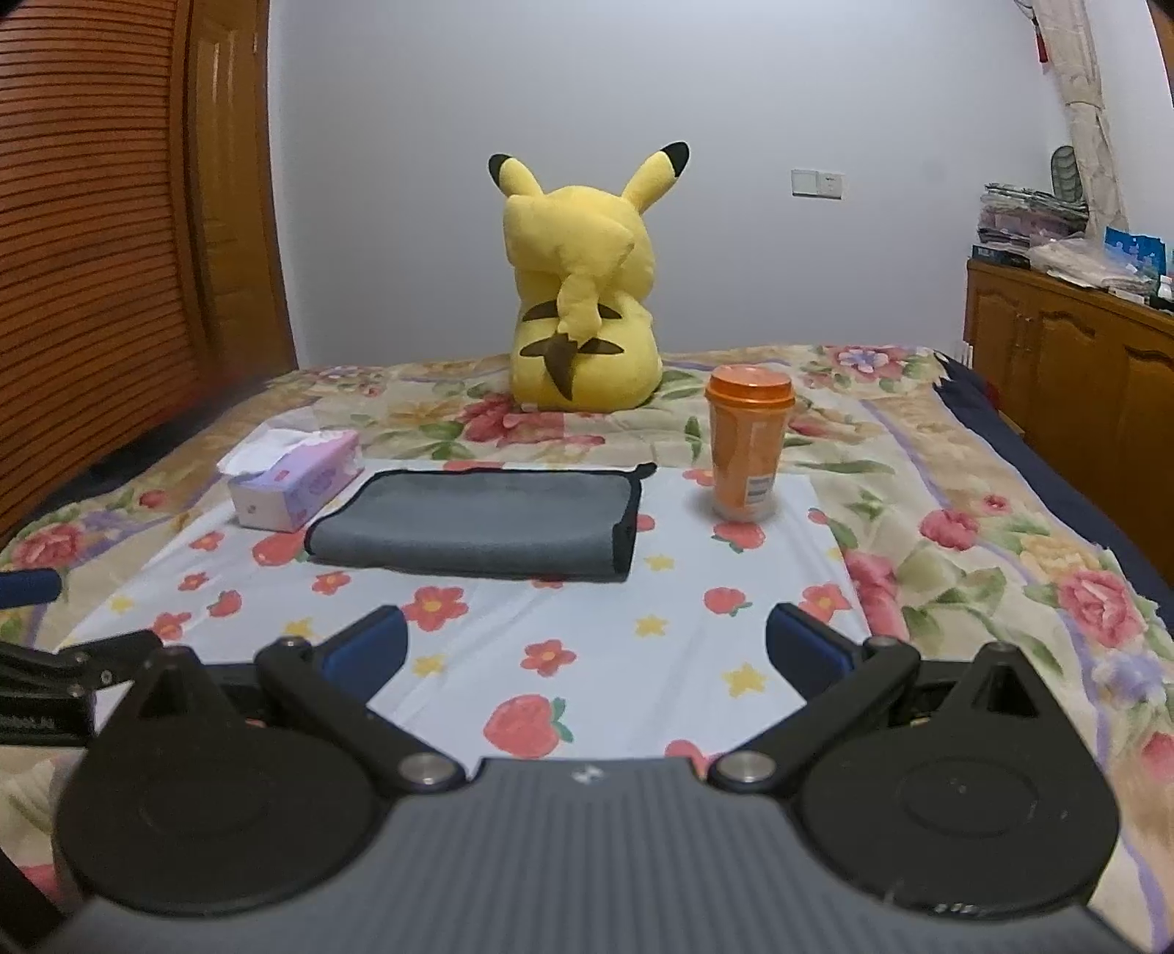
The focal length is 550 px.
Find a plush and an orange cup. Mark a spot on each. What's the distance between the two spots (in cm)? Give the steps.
Plush: at (577, 243), depth ≈ 71.5 cm
Orange cup: at (752, 402), depth ≈ 44.3 cm
Gap across the image ≈ 31.1 cm
Depth gap = 71.5 − 44.3 = 27.2 cm
Straight-line distance = √(gap across the image² + depth gap²) = √(31.1² + 27.2²) = 41.3 cm
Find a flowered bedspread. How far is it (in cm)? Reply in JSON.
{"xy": [955, 558], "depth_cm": 44.6}
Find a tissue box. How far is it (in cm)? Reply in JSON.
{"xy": [279, 498], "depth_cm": 49.6}
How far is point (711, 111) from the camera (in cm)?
142.2
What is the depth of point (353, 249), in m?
1.759
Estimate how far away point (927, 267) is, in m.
1.517
